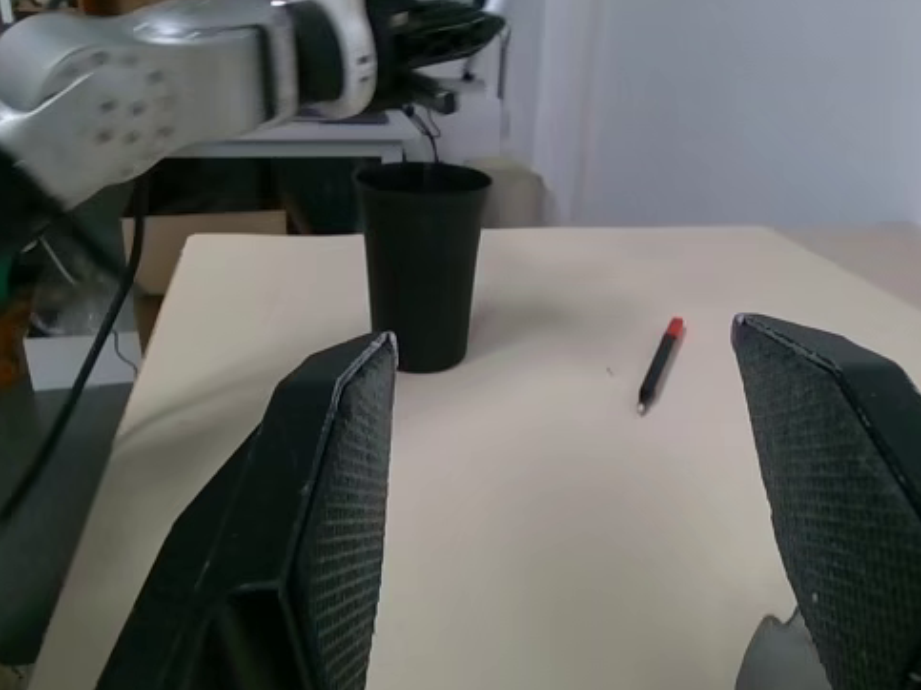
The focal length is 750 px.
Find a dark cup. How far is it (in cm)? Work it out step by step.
Location: (416, 307)
Edges: (368, 267), (475, 267)
Apparent size = 475 - 368 = 107 px
Actual size ~ 6.5 cm
Depth = focal length * actual size / apparent size = 750 * 6.5 / 107 = 45.6 cm
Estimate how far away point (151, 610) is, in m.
0.059
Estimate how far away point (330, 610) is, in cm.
6.7
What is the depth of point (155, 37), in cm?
28.8
